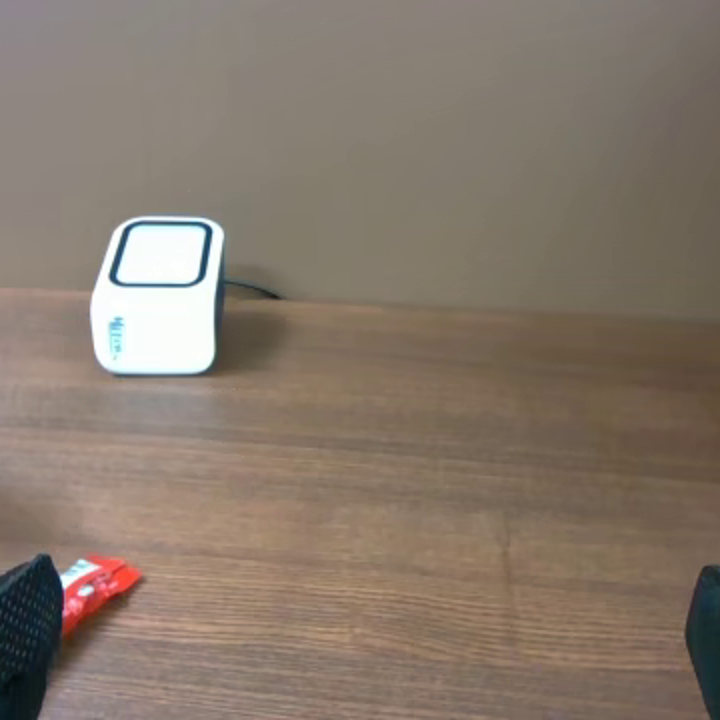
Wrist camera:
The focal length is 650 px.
- Tell me the along-axis distance from the gripper's tips to the thin red packet. A rough figure will do.
- about 16 cm
- Compared with the jaws, is the white scanner on the left or the right?
- left
- Determine whether the thin red packet is positioned to the right of the gripper in the frame. Answer yes or no.
- no
- Please tell me the depth of the white scanner as seen from the camera. A rough figure will do.
- about 48 cm
